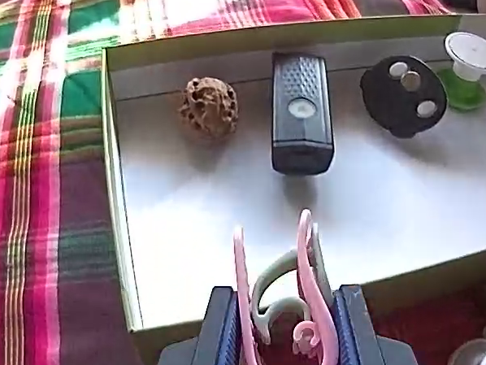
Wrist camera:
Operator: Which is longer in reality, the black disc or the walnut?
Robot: the black disc
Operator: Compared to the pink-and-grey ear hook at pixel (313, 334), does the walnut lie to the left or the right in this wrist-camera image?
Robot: left
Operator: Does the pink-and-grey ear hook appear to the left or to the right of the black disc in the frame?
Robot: left
